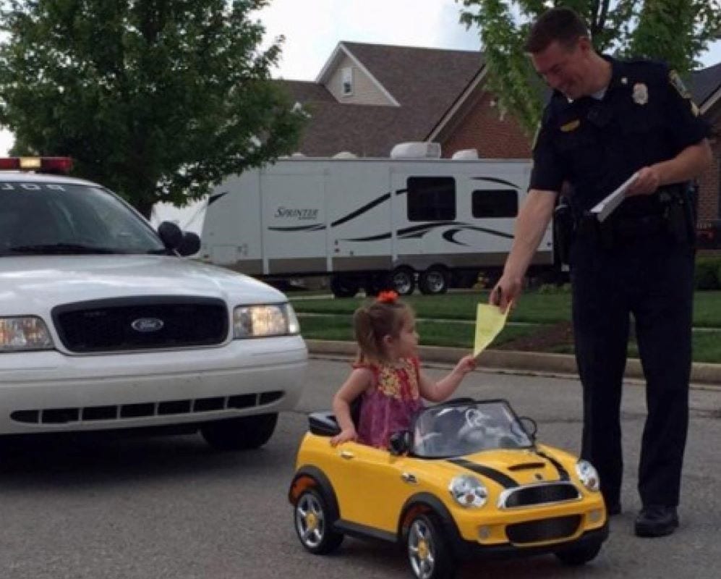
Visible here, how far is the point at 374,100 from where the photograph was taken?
170ft

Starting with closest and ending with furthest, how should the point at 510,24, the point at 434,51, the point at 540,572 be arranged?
1. the point at 540,572
2. the point at 510,24
3. the point at 434,51

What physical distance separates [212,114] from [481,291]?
47.4 ft

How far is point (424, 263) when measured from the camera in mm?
31203

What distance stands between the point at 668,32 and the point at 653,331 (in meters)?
9.39

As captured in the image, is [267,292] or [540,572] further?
[267,292]

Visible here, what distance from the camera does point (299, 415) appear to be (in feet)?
32.9

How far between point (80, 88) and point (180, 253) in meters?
9.03

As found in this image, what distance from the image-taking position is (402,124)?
47688 millimetres

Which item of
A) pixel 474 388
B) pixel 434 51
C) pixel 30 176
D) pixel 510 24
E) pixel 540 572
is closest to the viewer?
pixel 540 572

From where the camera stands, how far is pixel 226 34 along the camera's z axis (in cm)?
1828

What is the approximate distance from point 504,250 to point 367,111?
16.7 meters

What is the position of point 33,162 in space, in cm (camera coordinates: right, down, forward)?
(-214, -83, 972)

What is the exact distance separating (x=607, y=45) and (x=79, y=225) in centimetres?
783

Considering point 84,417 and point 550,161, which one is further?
point 84,417

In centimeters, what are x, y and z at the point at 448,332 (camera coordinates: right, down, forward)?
(92, 45, 1548)

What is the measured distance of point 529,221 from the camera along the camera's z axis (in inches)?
235

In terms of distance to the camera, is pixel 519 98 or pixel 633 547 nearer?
pixel 633 547

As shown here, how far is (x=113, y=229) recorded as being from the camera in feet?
29.3

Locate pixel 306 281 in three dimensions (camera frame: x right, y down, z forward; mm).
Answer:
(-1287, -180, 35156)

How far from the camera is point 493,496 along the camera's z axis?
504 centimetres

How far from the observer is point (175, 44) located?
17.8 meters

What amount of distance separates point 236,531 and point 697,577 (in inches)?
80.9
